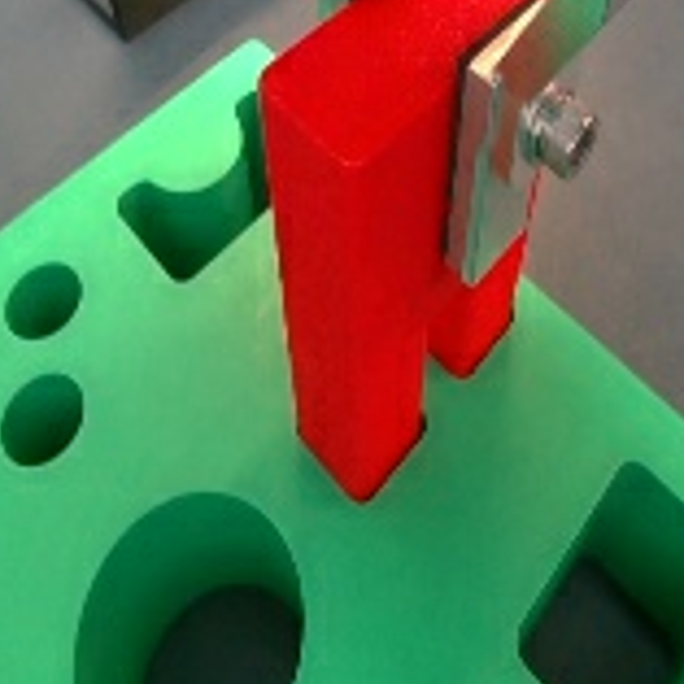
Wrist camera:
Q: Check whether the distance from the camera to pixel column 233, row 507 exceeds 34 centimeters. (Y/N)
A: N
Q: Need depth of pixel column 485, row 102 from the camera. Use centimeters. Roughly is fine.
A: around 11 centimeters
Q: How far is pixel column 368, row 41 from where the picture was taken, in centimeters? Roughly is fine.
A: around 12 centimeters
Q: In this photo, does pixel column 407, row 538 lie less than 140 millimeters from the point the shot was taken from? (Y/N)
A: N
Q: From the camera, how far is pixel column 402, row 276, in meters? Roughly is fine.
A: around 0.13 meters
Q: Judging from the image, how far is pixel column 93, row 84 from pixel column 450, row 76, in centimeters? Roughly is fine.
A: around 26 centimeters
